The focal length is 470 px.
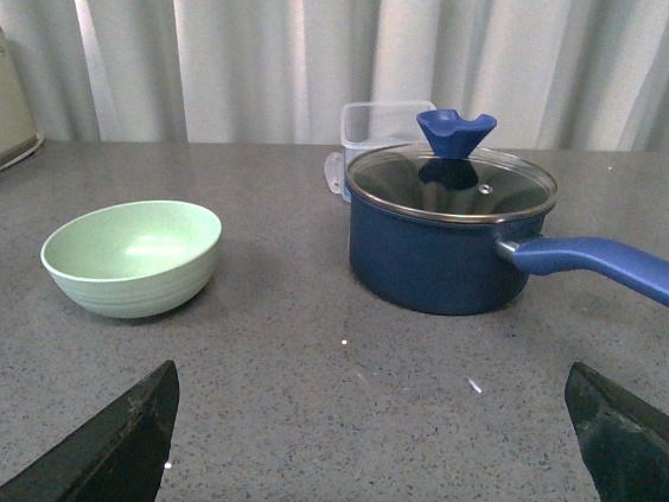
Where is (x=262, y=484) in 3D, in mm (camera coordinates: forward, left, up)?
(246, 38, -125)

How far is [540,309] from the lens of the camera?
0.391 metres

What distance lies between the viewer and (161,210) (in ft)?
1.407

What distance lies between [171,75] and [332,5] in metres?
0.286

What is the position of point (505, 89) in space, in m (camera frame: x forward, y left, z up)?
(0.741, -0.264, 0.249)

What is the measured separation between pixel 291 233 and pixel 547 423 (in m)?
0.309

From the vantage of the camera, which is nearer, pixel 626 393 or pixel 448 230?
pixel 626 393

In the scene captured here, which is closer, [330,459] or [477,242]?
[330,459]

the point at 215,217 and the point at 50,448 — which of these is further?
the point at 215,217

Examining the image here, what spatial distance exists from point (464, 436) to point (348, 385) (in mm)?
79

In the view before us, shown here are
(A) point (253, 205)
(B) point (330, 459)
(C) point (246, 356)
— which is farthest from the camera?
(A) point (253, 205)

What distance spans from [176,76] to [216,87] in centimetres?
7.8

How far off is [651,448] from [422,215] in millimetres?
268

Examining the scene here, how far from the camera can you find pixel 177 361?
0.328 m

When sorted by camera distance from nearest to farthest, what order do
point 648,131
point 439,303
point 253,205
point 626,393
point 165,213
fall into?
point 626,393
point 439,303
point 165,213
point 253,205
point 648,131

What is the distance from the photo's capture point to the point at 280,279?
16.73 inches

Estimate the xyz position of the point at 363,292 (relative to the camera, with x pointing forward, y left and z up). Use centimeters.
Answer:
(41.0, -2.5, -3.6)

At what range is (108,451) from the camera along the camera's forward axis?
0.231ft

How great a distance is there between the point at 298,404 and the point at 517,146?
0.646 m

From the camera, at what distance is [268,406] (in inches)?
11.55

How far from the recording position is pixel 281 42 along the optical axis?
2.375 ft

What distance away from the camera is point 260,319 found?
373 millimetres

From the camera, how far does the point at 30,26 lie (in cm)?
71.7
